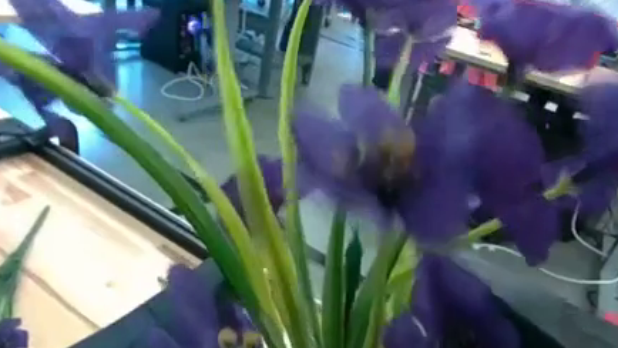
The end effector points straight at the blossoms seen at (x=395, y=164) after shifting 4 millimetres to the right and 33 millimetres up.
